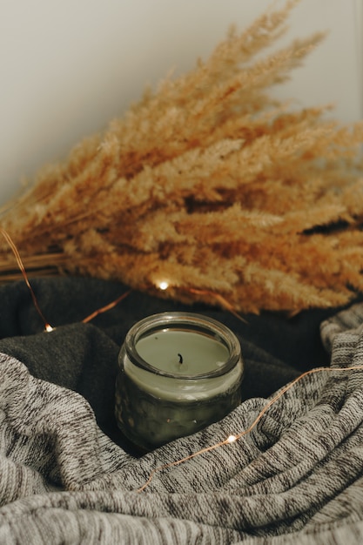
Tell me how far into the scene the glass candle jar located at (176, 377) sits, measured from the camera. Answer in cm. roughly 54.6 cm
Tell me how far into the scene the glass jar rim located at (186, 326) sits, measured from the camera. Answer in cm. roughly 61.2 cm
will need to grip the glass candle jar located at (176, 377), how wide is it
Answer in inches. roughly 3.0 in
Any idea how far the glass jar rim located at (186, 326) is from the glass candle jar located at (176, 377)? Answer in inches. roughly 2.8 in
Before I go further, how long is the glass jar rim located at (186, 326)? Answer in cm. roughly 7.3 cm
